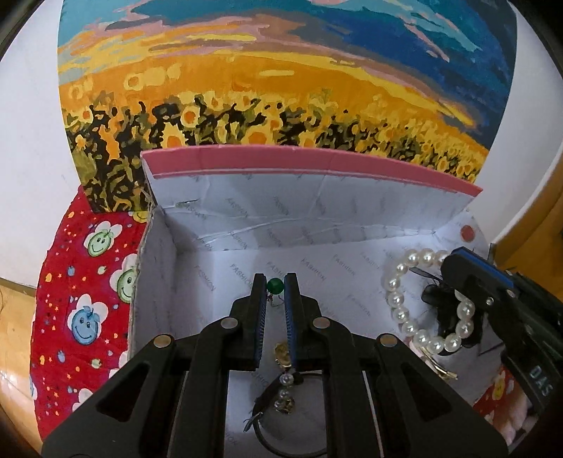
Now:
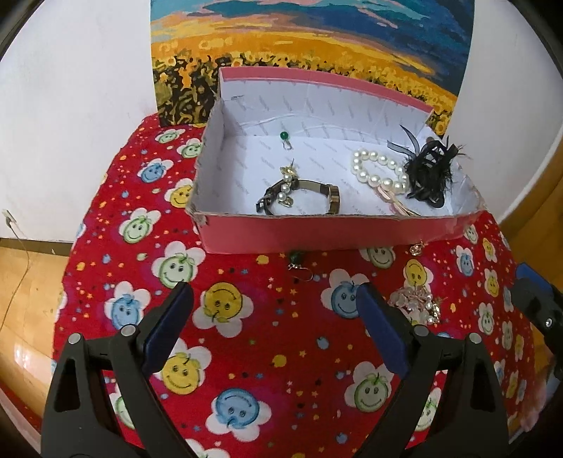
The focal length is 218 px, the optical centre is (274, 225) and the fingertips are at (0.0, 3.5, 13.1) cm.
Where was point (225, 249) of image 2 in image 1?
out of view
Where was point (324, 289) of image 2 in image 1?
out of view
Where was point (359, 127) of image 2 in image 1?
[386, 221]
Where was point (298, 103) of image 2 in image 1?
[300, 204]
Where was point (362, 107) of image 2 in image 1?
[400, 200]
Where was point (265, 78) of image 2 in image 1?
[238, 169]
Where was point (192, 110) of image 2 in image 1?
[129, 193]
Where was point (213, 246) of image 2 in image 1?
out of view
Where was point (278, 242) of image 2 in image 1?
out of view
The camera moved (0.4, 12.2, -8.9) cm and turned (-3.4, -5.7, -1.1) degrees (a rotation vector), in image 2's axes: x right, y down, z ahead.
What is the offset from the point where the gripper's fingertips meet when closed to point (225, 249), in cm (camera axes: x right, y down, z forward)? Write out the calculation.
In image 1: out of view, so can't triangulate
Estimated depth ~ 15.3 cm
Right of the camera = (x - centre x) * depth / focal length = (225 - 274) * 15.3 / 218 = -3.4 cm
Down from the camera = (y - centre y) * depth / focal length = (249 - 225) * 15.3 / 218 = 1.7 cm
From the fingertips = (right, down, depth) - fingertips = (-3.4, 1.7, 15.3) - (0.0, 3.5, 13.1) = (-3.4, -1.8, 2.2) cm
Between the fingers? no
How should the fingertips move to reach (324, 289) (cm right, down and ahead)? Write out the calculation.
In image 1: out of view, so can't triangulate
Estimated depth ~ 15.0 cm
Right of the camera ~ 3.6 cm
Down from the camera ~ 4.6 cm
From the fingertips = (right, down, depth) - fingertips = (3.6, 4.6, 15.0) - (0.0, 3.5, 13.1) = (3.6, 1.1, 1.9) cm
Between the fingers? no
